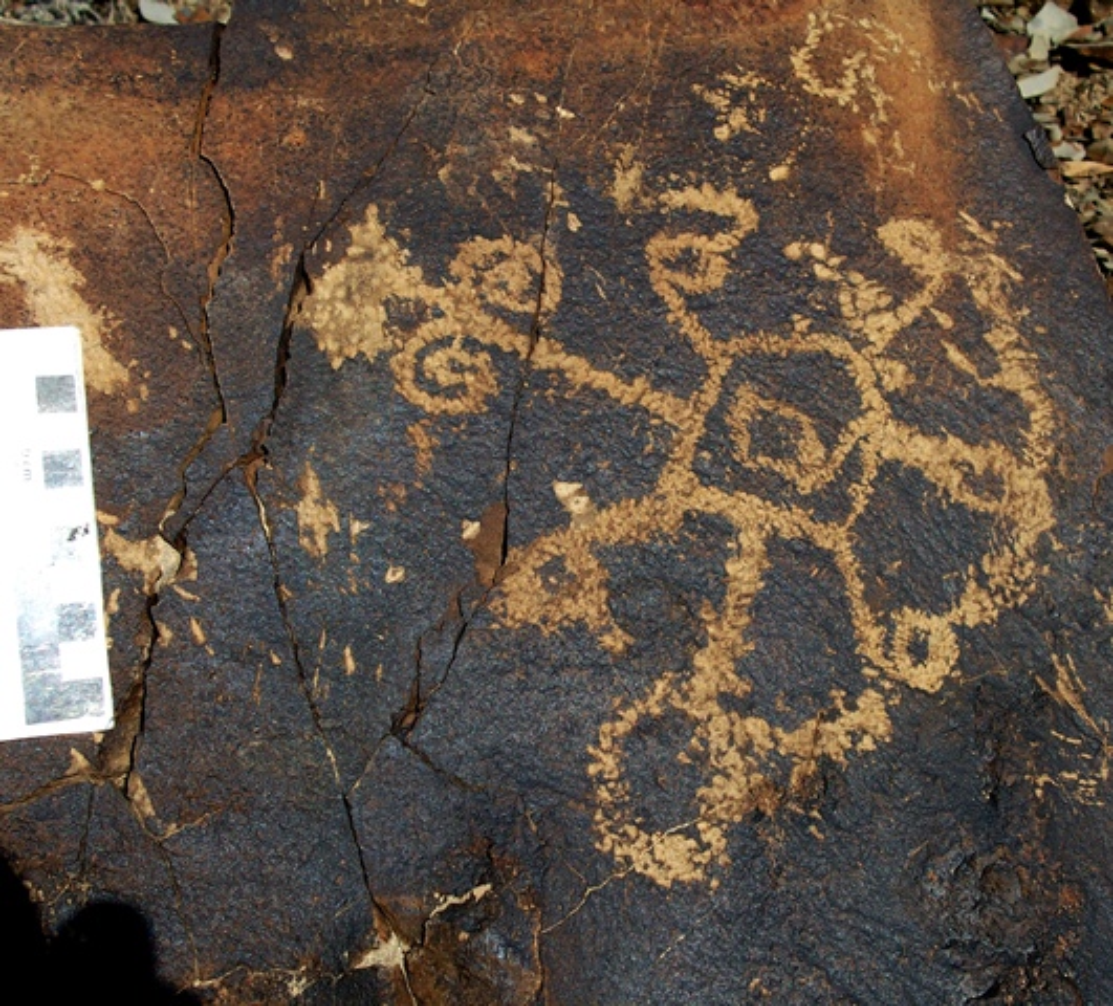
**Question:** How far is the point at (91,189) from me, looking through this camera?
**Answer:** 17.2 in, roughly.

**Question:** distance from camera to the petroglyph located at (759,455)?
**Answer:** Roughly 17.1 in from the viewpoint.

**Question:** how far is the small spiral located at (445,369) from the point at (91,189) in real life
**Answer:** They're about 4.2 in apart.

**Question:** Is the small spiral located at (445,369) in excess of 9.3 in from the lens? Write 1 for yes and 0 for no.
**Answer:** 1

